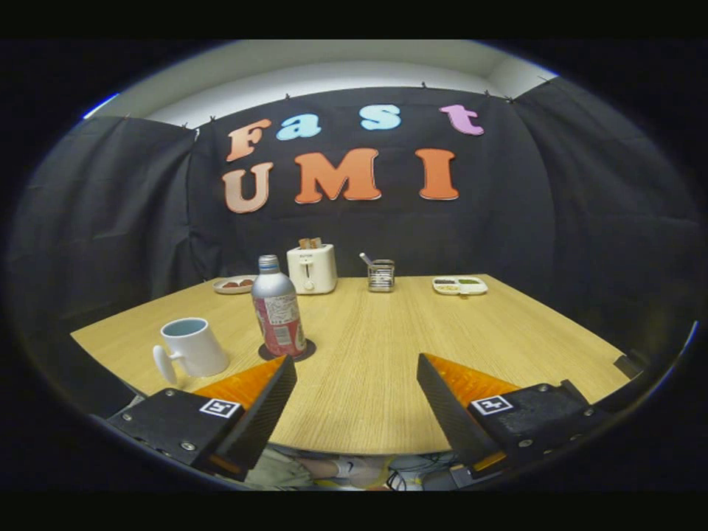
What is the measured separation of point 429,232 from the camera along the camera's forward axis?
35.97 inches

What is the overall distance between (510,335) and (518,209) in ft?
2.41

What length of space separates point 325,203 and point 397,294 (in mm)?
537

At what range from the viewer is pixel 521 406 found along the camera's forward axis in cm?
6.0

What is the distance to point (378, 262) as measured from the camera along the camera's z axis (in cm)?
74.6

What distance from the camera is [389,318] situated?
0.50 metres

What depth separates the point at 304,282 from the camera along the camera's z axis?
2.387ft

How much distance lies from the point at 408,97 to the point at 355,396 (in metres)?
1.24

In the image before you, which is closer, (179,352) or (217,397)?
(217,397)

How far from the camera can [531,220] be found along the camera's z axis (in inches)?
30.95

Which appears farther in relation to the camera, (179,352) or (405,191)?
(405,191)

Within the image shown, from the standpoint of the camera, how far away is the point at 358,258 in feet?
3.21

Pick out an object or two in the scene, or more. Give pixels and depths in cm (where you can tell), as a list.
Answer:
- white toaster (312, 269): 72.0 cm
- white cup (192, 349): 25.7 cm
- wooden table (386, 346): 37.9 cm
- bottle (276, 310): 31.4 cm
- glass jar (381, 275)
- small plate (234, 283): 82.1 cm

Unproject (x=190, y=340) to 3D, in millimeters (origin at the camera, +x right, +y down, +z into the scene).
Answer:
(-220, 113, 257)

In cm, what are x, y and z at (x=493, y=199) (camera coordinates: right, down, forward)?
(57.5, -31.7, 84.3)

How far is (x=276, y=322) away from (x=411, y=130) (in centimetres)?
99.5

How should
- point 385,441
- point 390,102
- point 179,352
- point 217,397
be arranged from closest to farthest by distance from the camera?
point 217,397
point 385,441
point 179,352
point 390,102

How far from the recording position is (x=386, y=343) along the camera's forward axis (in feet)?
1.28
